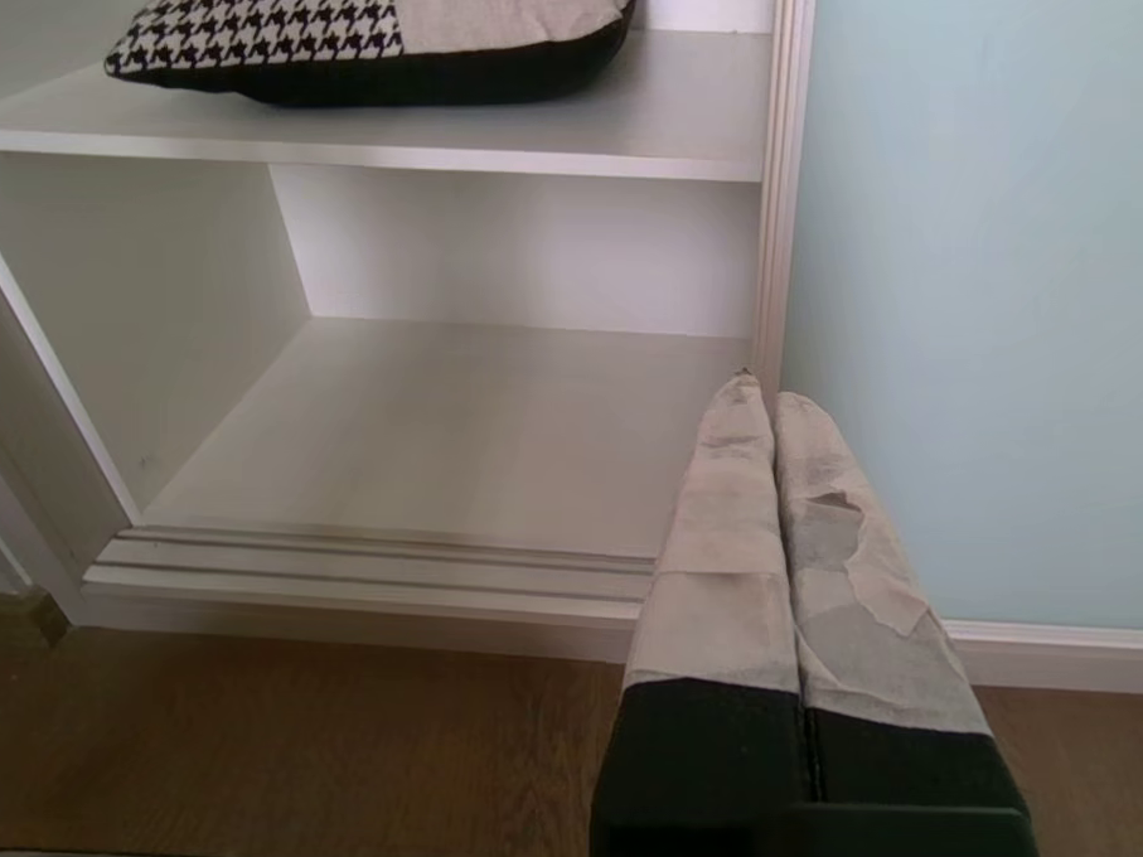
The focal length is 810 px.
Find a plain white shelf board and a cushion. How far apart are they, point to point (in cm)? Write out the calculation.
Plain white shelf board: at (449, 432), depth ≈ 110.0 cm
Cushion: at (291, 52), depth ≈ 66.1 cm
Offset across the image ≈ 30.1 cm
Depth offset = 110.0 − 66.1 = 43.9 cm
Straight-line distance = √(offset across the image² + depth offset²) = √(30.1² + 43.9²) = 53.2 cm
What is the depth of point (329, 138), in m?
0.674
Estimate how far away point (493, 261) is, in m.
1.228
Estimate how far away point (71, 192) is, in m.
0.824
